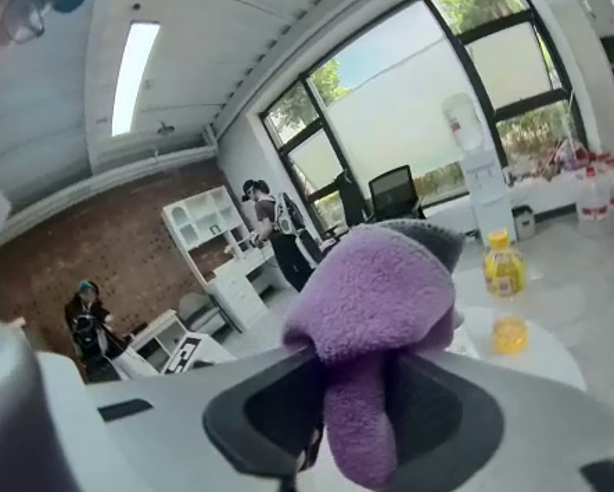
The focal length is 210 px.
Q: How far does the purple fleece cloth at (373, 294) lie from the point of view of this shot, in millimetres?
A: 70mm
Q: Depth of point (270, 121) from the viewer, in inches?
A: 119.2in
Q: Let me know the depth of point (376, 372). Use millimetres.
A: 76mm
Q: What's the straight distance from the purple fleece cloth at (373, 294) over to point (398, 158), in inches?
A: 101.6in
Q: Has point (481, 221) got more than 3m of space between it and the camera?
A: no
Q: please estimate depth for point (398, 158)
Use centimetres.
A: 218.6cm
